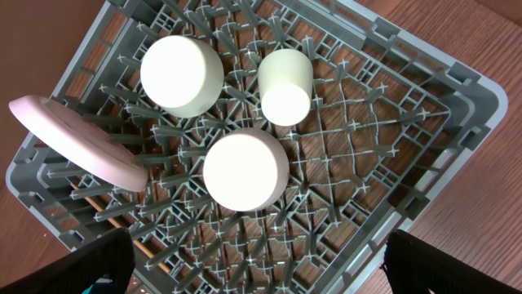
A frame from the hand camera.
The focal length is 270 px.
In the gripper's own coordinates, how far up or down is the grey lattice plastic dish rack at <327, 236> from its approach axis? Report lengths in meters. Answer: Down 0.215 m.
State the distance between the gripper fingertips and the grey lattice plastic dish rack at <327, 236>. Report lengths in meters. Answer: 0.332 m.
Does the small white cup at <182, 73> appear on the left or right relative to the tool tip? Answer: Left.
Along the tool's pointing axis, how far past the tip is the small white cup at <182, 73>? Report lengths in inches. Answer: 11.4 in.
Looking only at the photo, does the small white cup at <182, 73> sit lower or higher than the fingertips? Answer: Higher.
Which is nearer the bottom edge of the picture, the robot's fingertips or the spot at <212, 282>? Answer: The spot at <212, 282>.
